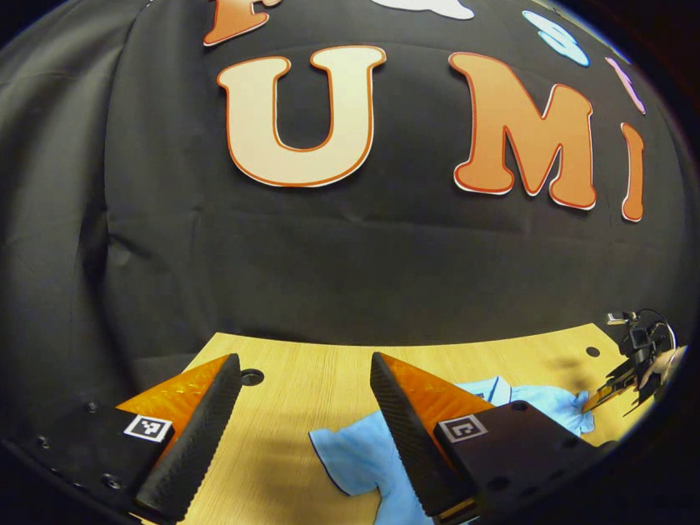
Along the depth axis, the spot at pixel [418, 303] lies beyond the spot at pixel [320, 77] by 0.161 m.
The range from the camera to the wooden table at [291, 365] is 0.517 m.
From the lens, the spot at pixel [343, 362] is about 0.542 m away.
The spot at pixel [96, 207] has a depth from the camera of 0.336 m.
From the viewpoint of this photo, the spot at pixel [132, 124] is 0.342 m away.
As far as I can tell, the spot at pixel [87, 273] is 0.325 m from the camera.
